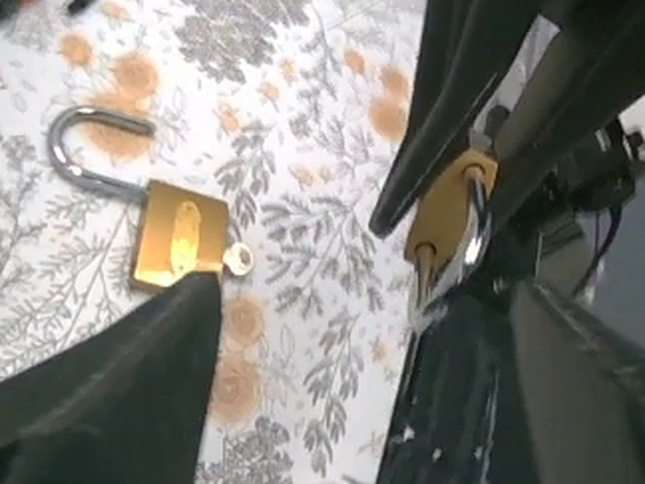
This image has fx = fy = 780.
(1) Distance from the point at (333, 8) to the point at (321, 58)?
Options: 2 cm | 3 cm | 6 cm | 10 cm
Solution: 6 cm
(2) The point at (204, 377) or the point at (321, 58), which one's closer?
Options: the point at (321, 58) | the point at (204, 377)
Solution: the point at (204, 377)
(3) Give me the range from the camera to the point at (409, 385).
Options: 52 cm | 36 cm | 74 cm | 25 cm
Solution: 52 cm
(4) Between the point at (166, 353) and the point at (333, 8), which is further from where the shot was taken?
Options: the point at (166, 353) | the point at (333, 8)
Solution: the point at (333, 8)
